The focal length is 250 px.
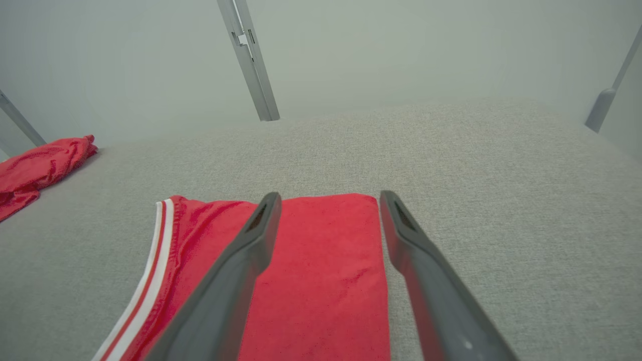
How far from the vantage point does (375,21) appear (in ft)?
2.030

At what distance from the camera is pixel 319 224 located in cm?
22.7

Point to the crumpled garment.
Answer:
(34, 168)

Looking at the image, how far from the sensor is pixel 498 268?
0.649 feet

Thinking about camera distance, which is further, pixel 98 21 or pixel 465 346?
pixel 98 21

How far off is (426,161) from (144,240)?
1.147 feet

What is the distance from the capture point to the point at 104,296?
240 mm

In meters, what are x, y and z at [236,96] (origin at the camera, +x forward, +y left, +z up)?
(0.795, 0.272, 0.272)

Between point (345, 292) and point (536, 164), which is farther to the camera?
point (536, 164)

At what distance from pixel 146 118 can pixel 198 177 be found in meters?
0.737

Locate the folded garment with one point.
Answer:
(311, 270)

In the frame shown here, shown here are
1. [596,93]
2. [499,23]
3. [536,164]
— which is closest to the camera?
[536,164]

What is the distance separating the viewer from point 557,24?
1.858 ft

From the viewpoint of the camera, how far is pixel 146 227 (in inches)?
11.77

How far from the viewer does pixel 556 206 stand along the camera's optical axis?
0.232 metres

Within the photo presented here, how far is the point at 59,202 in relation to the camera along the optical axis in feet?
1.277

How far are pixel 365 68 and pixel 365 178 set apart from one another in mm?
508

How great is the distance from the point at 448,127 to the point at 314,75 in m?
0.475

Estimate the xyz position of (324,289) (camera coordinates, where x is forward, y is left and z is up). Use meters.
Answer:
(0.182, -0.002, -0.081)
